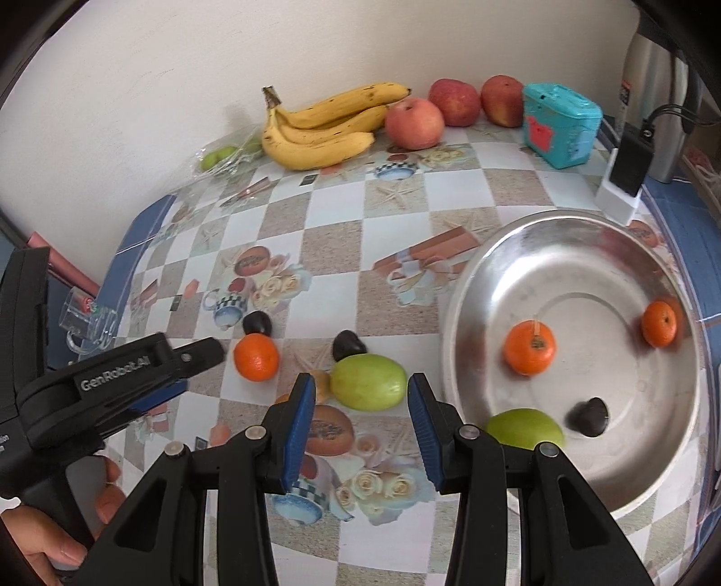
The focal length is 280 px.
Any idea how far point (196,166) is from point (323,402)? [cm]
52.5 cm

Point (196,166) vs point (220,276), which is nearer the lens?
point (220,276)

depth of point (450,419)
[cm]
8.2 cm

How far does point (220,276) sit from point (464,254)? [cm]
27.2 cm

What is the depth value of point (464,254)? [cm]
22.0 cm

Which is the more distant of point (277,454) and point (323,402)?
point (323,402)

